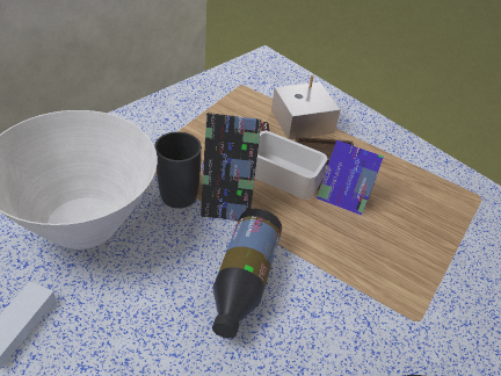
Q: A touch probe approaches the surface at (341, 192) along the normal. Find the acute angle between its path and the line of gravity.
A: about 56 deg
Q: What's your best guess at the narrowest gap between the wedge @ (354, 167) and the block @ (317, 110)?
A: about 105 millimeters
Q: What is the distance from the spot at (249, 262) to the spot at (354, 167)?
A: about 254 millimeters
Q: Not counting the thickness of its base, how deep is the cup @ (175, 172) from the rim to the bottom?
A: about 94 millimeters
